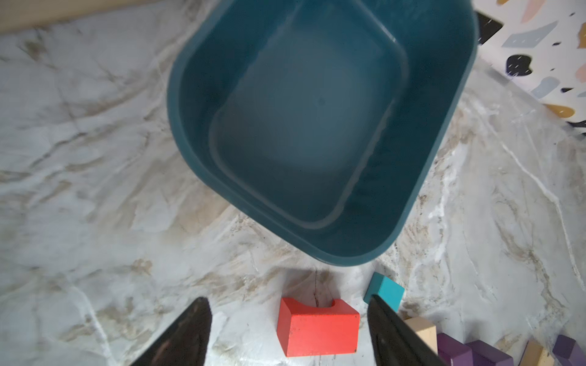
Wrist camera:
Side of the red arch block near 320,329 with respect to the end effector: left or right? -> Right.
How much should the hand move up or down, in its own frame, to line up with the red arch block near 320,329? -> Down by 7.1 centimetres.
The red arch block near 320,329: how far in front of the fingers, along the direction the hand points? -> 3.0 centimetres.
